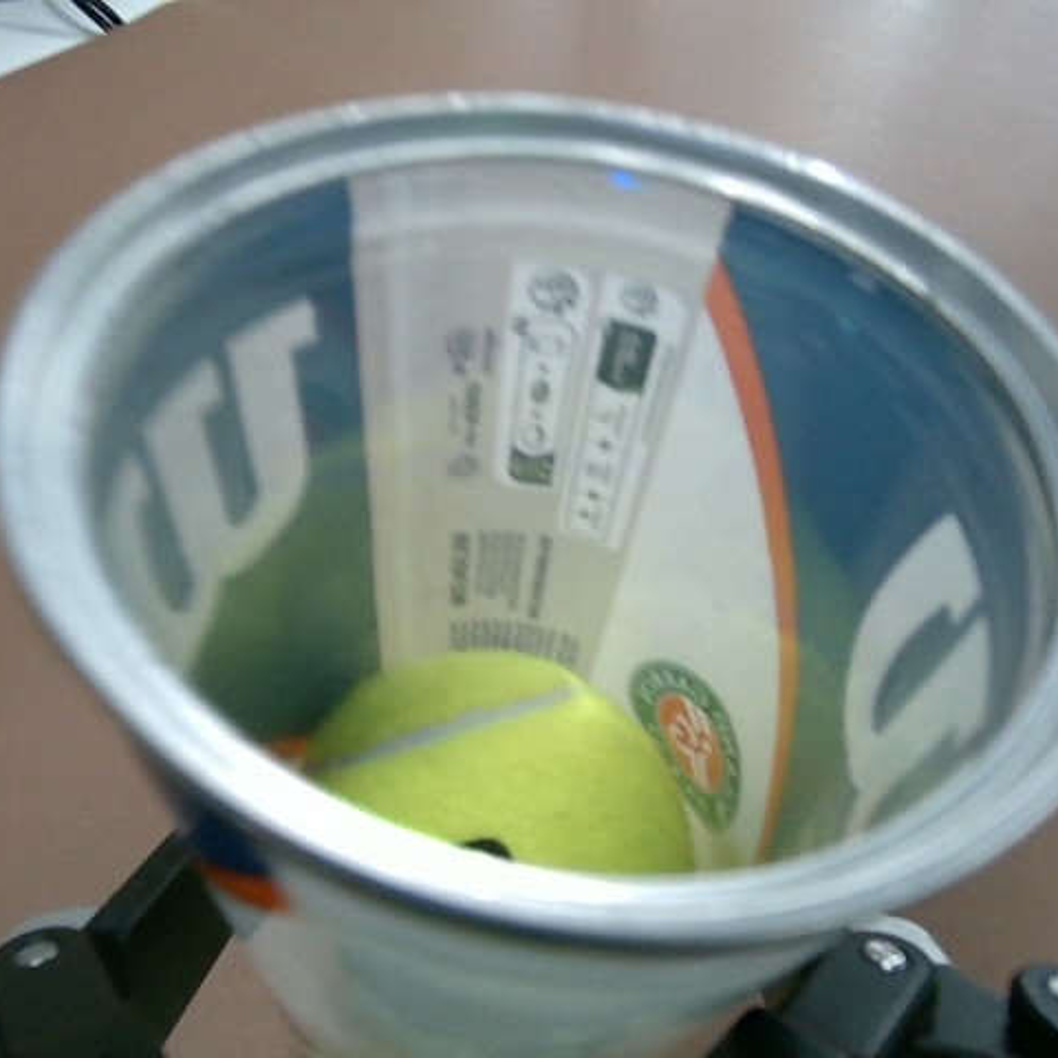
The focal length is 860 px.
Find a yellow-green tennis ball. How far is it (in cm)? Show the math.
Location: (503, 761)
Edge pixels: (338, 706), (681, 802)
Apparent size = sqrt((681 - 338)**2 + (802 - 706)**2) = 356 px
Actual size ~ 8.0 cm
Depth = focal length * actual size / apparent size = 860 * 8.0 / 356 = 19.3 cm
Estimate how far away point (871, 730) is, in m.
0.141
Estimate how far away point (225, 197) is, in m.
0.120
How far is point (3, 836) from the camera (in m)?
0.229
